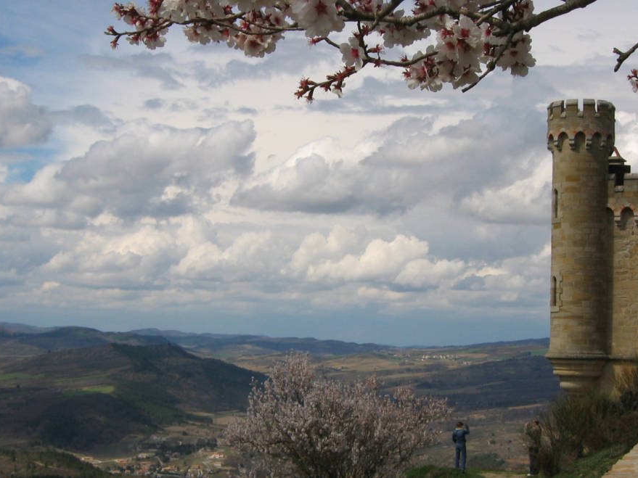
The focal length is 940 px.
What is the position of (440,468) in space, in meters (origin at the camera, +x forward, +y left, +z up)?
(28.69, -3.72, -7.03)

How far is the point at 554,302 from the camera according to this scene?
2900cm

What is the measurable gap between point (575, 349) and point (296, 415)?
8613 mm

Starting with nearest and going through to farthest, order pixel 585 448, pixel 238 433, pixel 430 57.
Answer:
pixel 430 57 < pixel 585 448 < pixel 238 433

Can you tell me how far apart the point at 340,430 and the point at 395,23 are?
73.7 feet

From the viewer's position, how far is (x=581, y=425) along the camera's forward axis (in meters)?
22.1

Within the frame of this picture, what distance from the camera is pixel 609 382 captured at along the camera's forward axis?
28.1m

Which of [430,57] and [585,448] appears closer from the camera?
[430,57]

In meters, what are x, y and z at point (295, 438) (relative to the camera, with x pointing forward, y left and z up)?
(27.03, 0.68, -5.71)

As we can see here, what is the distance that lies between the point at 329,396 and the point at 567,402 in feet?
26.5

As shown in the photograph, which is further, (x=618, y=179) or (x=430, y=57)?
(x=618, y=179)

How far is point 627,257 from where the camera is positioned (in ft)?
93.6

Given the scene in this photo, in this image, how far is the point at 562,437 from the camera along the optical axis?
22252mm

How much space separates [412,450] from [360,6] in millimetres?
25420

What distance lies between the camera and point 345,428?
27.7 meters

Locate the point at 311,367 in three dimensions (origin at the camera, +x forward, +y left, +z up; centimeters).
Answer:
(3212, 24, -437)

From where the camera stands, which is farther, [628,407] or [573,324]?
[573,324]

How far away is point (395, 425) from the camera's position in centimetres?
3002

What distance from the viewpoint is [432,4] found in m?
6.19

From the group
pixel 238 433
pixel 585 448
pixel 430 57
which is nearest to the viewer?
pixel 430 57

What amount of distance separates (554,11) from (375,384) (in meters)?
27.7

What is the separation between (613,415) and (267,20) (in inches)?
690

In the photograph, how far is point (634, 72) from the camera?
10.5 m
